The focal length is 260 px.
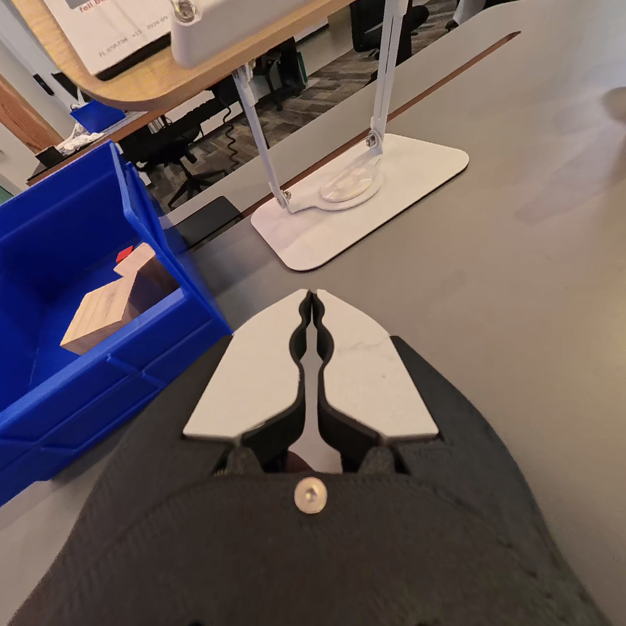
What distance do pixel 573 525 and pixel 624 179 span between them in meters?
0.247

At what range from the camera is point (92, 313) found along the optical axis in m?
0.189

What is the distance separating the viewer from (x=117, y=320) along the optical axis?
0.567 ft

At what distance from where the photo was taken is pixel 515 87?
1.080ft

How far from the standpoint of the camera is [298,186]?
0.359m

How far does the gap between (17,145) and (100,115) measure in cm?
245.5

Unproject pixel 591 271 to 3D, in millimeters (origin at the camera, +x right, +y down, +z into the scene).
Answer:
(180, -27, 169)

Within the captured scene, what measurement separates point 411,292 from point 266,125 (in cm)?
390.5

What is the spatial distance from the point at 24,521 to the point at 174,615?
11.08 inches

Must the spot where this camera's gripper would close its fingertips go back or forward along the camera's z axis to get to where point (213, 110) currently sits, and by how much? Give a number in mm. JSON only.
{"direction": "forward", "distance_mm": 1170}

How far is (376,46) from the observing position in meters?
2.342

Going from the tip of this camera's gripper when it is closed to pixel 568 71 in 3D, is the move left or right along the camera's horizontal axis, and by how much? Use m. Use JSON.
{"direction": "right", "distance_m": 0.303}

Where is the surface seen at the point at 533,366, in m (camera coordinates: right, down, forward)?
(0.125, 0.030, 0.149)

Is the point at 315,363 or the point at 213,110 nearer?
the point at 315,363

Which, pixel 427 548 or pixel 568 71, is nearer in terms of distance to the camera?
pixel 427 548

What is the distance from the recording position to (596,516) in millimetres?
110

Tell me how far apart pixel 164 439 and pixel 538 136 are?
1.268ft

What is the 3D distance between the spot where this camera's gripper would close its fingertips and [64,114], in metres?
4.002

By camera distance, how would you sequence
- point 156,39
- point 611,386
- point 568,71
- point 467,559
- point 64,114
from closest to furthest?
point 467,559
point 611,386
point 156,39
point 568,71
point 64,114

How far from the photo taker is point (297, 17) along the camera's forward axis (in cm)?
16.8

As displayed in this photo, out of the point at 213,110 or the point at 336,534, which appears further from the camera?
the point at 213,110

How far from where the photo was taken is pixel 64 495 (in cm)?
20.1

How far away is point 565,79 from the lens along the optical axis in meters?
0.303

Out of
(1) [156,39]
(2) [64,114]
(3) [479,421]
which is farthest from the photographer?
(2) [64,114]

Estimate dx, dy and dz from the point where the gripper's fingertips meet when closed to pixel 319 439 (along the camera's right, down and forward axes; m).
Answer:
(0.004, 0.090, 0.022)

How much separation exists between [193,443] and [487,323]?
0.182 m

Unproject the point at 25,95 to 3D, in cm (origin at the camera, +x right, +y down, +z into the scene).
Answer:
(-263.7, -199.4, 241.0)
